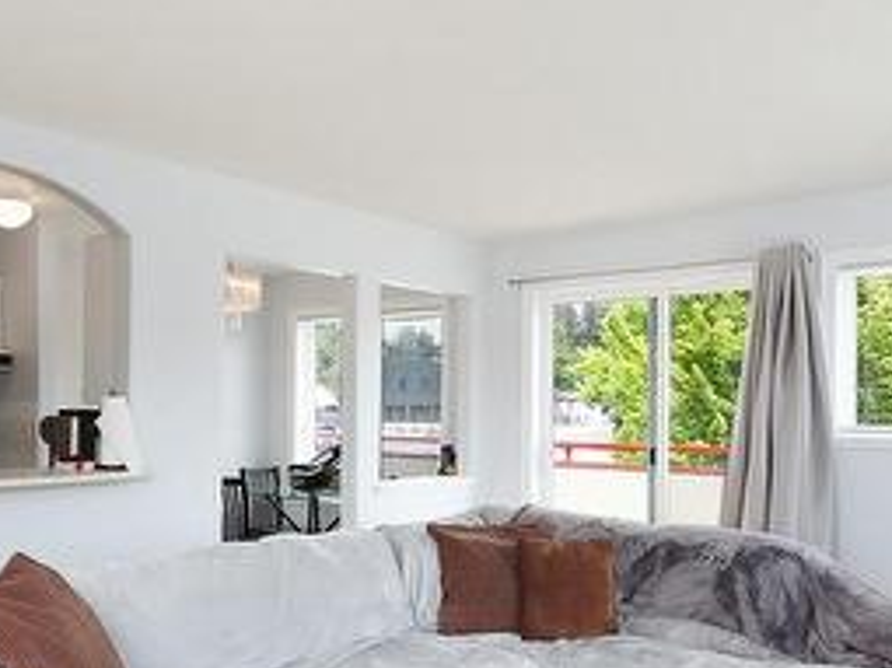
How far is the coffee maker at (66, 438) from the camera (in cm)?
388.5
